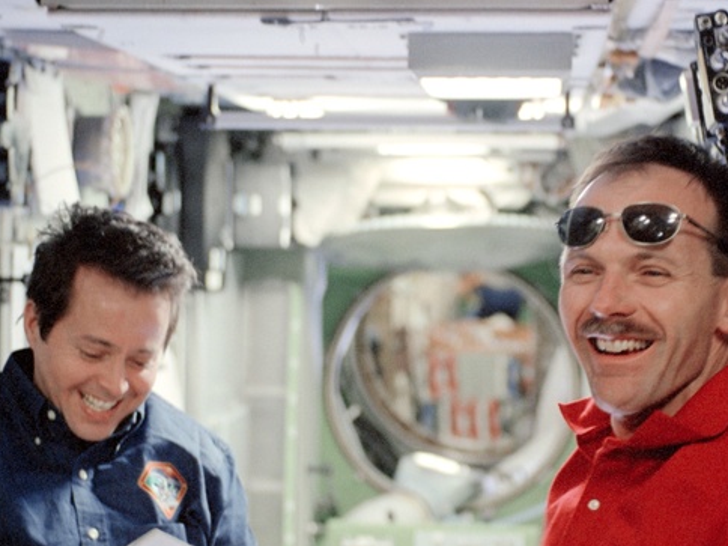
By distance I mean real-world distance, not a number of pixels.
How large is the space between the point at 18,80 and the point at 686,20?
2.34 metres

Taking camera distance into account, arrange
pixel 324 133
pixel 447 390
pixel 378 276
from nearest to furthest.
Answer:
pixel 324 133, pixel 378 276, pixel 447 390

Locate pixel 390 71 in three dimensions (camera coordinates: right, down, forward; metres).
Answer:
(0.10, -0.77, 4.42)

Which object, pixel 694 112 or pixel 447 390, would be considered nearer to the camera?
pixel 694 112

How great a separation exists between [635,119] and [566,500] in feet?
13.6

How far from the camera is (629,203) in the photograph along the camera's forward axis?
192cm

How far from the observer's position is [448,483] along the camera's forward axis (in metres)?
7.82

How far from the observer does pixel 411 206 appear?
23.9ft

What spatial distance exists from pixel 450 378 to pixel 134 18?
24.2 ft

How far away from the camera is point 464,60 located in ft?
11.7

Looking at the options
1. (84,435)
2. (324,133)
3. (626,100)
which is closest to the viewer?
(84,435)

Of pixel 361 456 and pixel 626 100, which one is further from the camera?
pixel 361 456

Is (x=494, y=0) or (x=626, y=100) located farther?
(x=626, y=100)

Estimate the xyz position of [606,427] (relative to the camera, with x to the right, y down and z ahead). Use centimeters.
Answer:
(45, 29, 210)

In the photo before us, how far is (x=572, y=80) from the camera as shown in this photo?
466 centimetres

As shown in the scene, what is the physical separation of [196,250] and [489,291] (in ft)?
17.7

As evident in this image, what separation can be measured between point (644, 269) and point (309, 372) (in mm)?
5505

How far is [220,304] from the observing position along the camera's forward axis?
661 centimetres

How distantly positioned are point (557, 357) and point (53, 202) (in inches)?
166

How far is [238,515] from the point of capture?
2711 mm

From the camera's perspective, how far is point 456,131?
5.89 m

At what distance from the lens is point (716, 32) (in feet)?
8.29

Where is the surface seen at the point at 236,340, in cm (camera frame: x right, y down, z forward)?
(-78, 42, 706)
